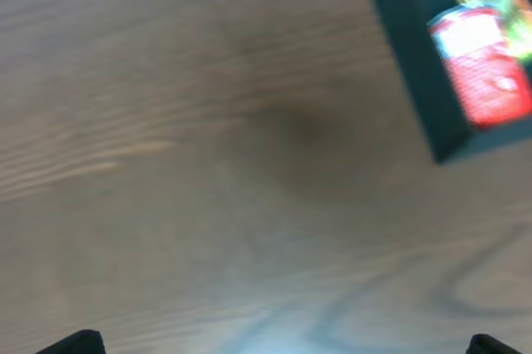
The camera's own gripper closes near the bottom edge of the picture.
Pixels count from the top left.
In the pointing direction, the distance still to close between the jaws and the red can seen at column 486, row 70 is 24.4 cm.
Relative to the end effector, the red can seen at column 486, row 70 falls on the right.
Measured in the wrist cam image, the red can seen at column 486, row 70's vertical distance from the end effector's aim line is 4.2 cm up.
